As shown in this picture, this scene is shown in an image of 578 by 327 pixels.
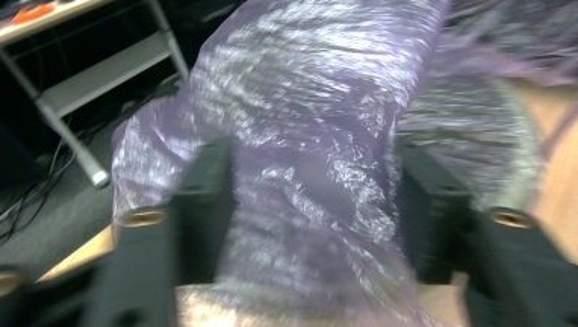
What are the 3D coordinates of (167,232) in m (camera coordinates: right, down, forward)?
(-0.026, 0.015, 0.069)

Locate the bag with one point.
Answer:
[316,112]

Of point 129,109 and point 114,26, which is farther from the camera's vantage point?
point 129,109

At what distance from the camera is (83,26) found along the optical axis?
1684 millimetres

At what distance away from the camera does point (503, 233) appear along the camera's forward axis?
6.7cm

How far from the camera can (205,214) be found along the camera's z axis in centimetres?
7.7

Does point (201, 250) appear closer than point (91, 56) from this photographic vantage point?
Yes

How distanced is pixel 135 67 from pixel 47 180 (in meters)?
0.761

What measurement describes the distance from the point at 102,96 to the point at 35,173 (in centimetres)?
64.4

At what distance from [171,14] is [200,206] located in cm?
217.2

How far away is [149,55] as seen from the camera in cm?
188.4

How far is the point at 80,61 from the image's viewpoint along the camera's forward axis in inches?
68.26

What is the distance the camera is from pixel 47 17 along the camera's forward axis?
1149mm

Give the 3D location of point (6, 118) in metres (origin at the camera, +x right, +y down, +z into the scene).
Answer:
(-1.258, -0.199, 1.417)

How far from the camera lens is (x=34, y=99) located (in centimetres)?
150.0

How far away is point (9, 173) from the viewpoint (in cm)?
142.2

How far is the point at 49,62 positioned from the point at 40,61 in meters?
0.039

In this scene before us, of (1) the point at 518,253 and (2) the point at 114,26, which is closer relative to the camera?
(1) the point at 518,253
